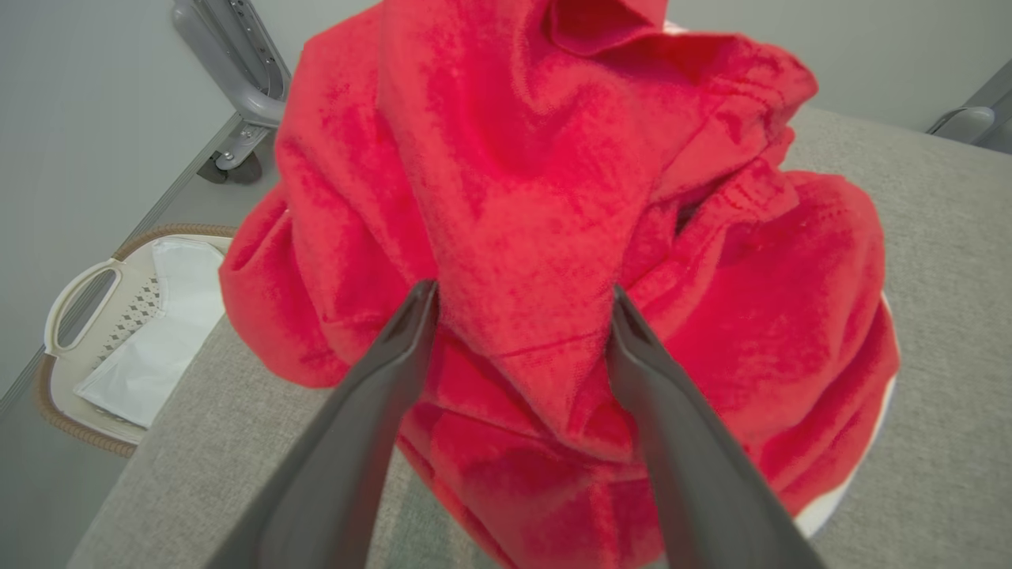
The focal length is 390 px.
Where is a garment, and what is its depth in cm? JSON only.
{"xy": [538, 198], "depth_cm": 9.2}
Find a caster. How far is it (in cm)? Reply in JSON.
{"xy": [246, 170], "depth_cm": 69.9}
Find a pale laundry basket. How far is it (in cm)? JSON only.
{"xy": [103, 348], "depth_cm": 45.2}
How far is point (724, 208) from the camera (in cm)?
11.0
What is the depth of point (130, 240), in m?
0.508
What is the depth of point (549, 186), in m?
0.094
